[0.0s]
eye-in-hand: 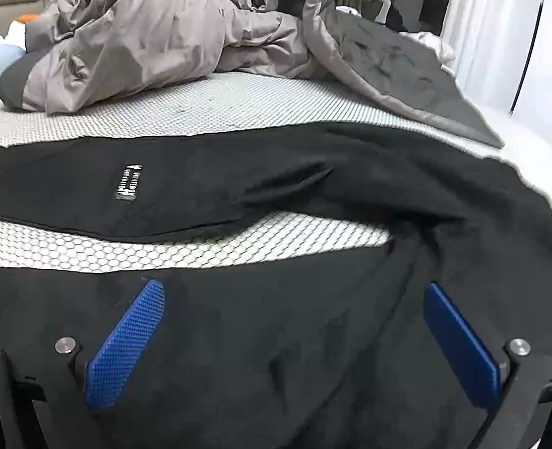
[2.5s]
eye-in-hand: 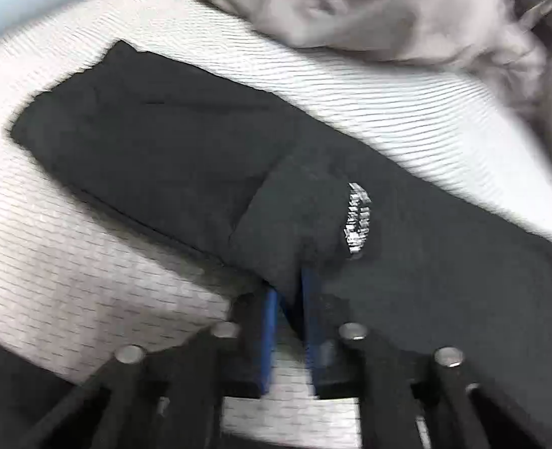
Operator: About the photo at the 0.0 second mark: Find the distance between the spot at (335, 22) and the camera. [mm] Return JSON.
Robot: {"value_mm": 638}
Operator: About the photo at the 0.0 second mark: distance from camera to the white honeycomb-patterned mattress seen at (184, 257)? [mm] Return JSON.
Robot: {"value_mm": 231}
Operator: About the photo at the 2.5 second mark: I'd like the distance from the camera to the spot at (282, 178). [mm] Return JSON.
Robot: {"value_mm": 168}
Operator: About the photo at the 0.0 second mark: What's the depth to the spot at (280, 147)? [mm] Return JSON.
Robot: {"value_mm": 368}
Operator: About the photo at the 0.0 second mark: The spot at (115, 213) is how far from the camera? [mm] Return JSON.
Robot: {"value_mm": 254}
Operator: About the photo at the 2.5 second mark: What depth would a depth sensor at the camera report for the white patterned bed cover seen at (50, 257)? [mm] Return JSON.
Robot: {"value_mm": 131}
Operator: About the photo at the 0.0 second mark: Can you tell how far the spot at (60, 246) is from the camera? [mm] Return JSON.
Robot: {"value_mm": 214}
